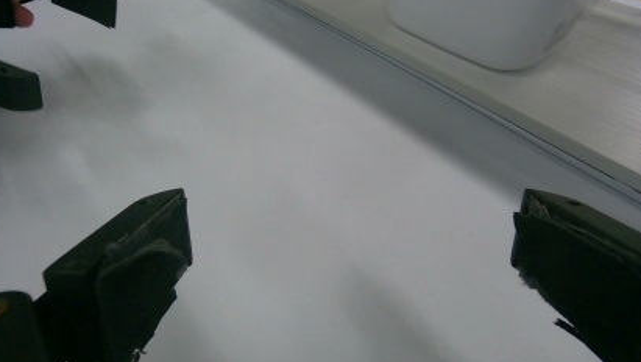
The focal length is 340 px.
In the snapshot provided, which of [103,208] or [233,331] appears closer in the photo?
[233,331]

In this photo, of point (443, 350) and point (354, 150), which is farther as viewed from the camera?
point (354, 150)

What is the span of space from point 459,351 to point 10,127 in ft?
1.059

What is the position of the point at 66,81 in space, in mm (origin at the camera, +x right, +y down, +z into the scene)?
(-206, -80, 272)

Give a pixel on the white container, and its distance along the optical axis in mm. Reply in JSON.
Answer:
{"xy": [482, 30], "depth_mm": 201}

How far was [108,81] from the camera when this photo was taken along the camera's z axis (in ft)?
0.882

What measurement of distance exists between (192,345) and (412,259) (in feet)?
0.362

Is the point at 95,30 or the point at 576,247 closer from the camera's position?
the point at 576,247

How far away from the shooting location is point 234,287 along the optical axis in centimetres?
16.6

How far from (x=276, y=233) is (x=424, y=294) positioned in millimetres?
80

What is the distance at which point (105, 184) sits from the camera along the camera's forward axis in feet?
0.687

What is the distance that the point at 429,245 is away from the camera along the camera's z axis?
0.171 meters

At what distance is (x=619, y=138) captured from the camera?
18.1 cm

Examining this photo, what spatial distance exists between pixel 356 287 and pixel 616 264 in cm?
11.1

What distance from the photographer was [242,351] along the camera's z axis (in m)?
0.149

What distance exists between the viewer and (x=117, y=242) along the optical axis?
0.212ft

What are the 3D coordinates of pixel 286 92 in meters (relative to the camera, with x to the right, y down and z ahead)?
(-0.025, -0.064, 0.247)

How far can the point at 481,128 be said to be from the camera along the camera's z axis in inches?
8.35
